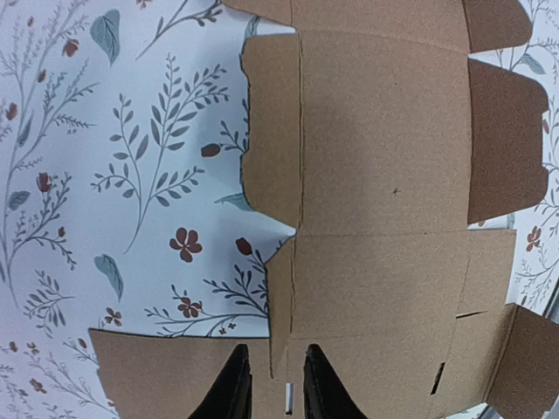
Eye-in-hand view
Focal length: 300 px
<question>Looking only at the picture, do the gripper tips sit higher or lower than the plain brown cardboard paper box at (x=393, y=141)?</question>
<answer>lower</answer>
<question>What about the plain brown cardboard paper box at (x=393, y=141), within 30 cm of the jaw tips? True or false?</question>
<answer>true</answer>
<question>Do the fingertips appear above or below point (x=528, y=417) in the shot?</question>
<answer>above</answer>
